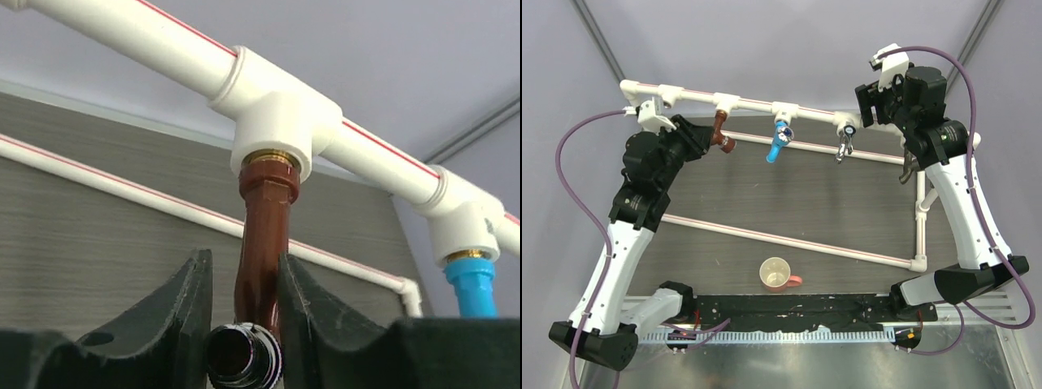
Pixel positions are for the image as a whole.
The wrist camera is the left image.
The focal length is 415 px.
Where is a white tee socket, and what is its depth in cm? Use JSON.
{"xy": [273, 113], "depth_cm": 19.1}
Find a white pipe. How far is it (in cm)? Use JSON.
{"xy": [121, 9], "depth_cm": 16.9}
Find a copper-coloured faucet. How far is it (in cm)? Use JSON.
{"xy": [262, 237], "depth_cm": 16.7}
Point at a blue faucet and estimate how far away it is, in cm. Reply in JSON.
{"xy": [473, 284], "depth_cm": 24.3}
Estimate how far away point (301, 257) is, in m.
0.715
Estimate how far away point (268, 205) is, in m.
0.174
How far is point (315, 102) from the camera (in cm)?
20.8
